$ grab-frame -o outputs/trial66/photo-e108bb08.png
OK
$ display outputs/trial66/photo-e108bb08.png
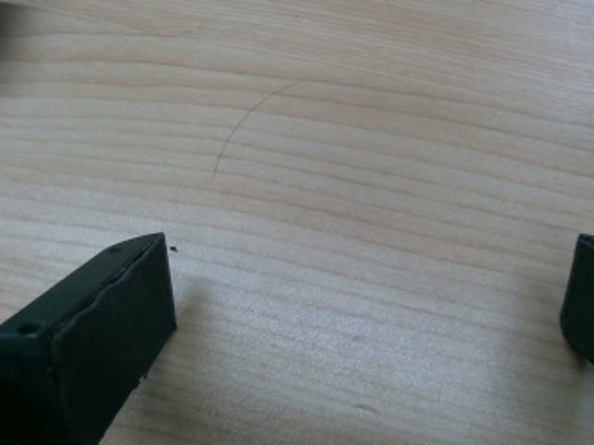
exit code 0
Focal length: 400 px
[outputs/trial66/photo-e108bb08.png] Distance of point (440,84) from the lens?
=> approx. 4.9 inches
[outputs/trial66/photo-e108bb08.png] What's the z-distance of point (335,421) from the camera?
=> approx. 3.3 inches
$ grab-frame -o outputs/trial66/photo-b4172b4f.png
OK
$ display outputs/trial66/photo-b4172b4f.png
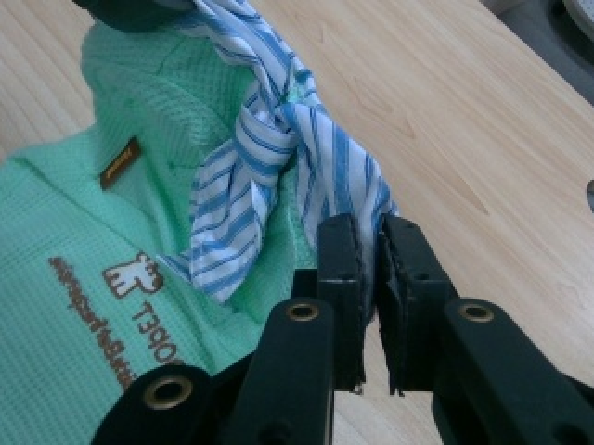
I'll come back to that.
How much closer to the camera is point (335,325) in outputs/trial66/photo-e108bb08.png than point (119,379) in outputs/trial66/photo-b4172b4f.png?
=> 3.1 inches
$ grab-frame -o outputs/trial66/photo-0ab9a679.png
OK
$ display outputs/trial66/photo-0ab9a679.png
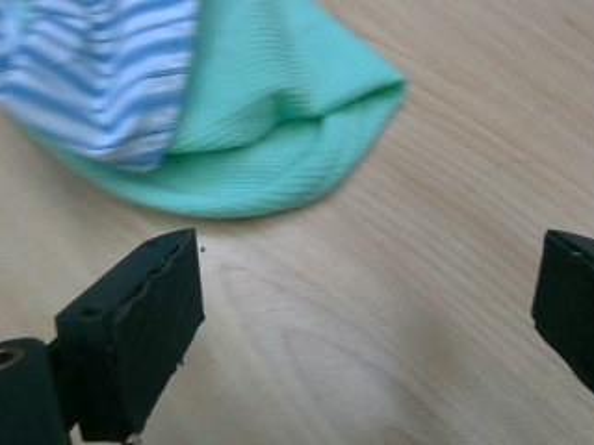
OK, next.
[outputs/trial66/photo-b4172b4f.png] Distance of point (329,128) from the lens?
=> approx. 3.6 inches
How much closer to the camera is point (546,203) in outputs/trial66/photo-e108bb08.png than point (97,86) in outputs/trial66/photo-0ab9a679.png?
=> 1.3 inches
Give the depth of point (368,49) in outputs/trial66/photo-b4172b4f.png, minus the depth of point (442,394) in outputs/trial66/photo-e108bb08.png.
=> 8.6 inches
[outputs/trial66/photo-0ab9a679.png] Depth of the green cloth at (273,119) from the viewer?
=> approx. 5.9 inches
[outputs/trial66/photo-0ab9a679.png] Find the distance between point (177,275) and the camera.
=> approx. 3.3 inches
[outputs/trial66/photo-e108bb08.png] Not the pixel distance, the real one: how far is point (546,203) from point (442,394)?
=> approx. 2.3 inches
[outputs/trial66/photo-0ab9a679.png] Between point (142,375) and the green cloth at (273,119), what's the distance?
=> approx. 4.1 inches
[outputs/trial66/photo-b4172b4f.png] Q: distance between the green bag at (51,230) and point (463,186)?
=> approx. 9.3 inches
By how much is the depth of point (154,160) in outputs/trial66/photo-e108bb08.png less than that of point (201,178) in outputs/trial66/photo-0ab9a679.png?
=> 0.8 inches
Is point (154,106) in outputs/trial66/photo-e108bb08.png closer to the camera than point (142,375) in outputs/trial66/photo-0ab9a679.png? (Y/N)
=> N
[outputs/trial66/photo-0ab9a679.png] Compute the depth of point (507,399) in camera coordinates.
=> approx. 4.6 inches
